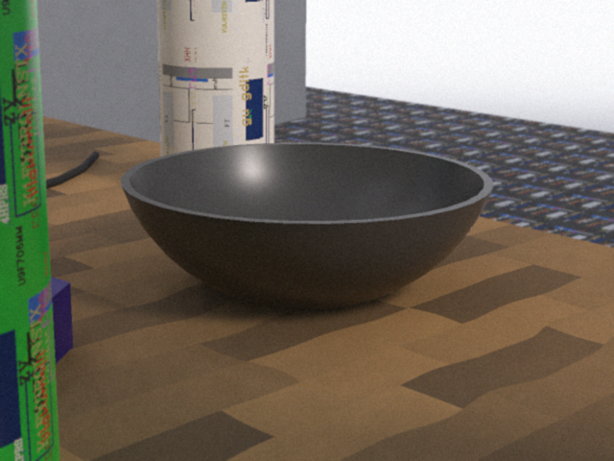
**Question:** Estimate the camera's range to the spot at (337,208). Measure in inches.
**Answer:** 17.5 inches

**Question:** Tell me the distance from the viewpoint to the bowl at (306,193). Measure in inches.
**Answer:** 17.7 inches

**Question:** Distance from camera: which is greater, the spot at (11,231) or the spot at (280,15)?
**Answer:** The spot at (280,15)

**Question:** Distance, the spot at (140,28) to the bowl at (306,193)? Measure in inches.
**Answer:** 162.6 inches

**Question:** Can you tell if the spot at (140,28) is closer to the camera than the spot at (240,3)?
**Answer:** No

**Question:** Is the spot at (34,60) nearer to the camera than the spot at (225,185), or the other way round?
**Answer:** The spot at (34,60)

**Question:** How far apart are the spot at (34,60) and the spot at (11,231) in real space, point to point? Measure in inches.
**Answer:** 1.3 inches

